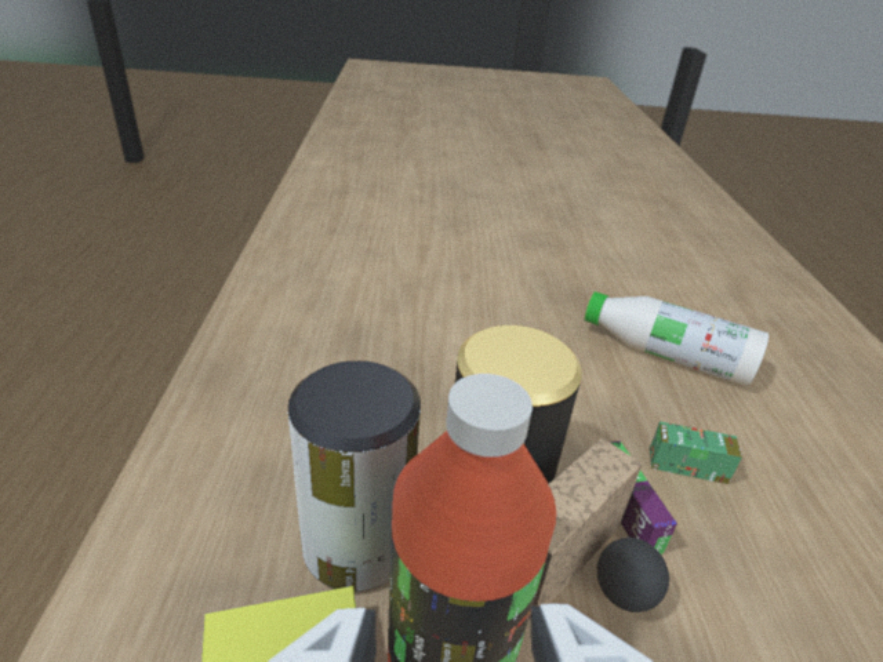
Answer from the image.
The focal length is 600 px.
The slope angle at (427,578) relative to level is 90 degrees.
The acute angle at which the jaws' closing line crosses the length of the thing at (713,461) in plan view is 13 degrees.
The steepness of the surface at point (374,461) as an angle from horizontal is 90 degrees.
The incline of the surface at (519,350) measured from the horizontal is 0 degrees.
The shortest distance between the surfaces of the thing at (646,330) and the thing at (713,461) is 9.2 cm.
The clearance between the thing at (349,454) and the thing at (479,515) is 1.8 cm.
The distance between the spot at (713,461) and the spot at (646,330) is 14.2 cm.
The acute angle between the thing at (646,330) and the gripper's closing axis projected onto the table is 29 degrees.
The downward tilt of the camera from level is 35 degrees.
